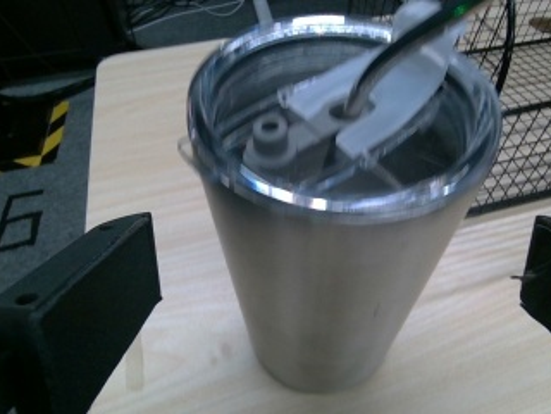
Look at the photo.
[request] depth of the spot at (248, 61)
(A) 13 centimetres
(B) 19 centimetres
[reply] (A)
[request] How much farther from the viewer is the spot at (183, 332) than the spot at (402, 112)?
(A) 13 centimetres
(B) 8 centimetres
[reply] (A)
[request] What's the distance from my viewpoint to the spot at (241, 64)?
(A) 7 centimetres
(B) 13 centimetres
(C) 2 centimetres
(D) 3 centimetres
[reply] (B)
